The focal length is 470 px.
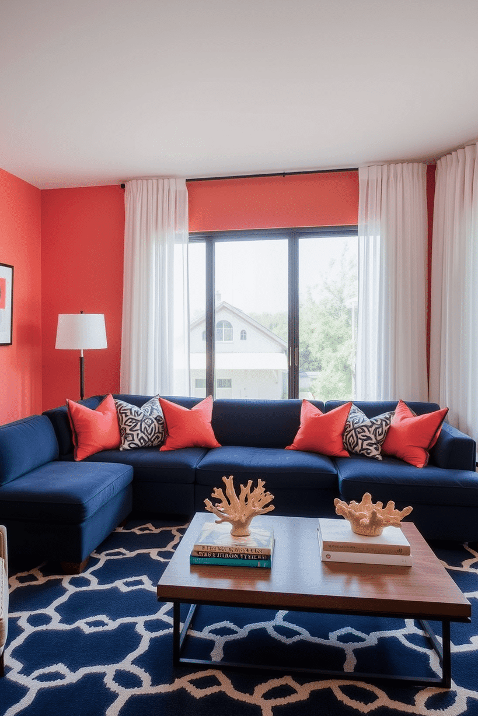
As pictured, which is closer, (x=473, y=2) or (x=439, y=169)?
(x=473, y=2)

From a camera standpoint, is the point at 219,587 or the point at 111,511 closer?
the point at 219,587

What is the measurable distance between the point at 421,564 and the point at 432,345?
104 inches

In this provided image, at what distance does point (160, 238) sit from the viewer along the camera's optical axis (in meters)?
4.64

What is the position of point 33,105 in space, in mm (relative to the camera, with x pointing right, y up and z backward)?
(-1359, 1673, -3140)

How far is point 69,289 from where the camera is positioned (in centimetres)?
493

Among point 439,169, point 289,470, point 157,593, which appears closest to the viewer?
point 157,593

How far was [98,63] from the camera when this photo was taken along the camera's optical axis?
267 cm

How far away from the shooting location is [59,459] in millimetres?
3526

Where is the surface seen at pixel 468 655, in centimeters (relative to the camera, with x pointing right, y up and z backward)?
(99, -128, -201)

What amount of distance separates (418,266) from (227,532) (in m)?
3.13

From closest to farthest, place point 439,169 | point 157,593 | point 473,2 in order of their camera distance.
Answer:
point 157,593 → point 473,2 → point 439,169

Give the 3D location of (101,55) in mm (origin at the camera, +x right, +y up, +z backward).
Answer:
(-750, 1654, -2600)

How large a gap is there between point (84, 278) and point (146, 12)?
301 centimetres

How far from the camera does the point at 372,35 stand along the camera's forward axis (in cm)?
244

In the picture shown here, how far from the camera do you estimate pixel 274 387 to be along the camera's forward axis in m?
4.69

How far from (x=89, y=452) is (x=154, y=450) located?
0.49 m

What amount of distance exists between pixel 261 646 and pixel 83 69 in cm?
316

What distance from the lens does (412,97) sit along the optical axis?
3092mm

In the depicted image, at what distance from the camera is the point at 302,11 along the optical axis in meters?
2.26

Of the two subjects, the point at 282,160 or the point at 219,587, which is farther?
the point at 282,160

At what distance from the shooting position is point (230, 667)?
6.18ft

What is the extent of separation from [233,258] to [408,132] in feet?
6.24
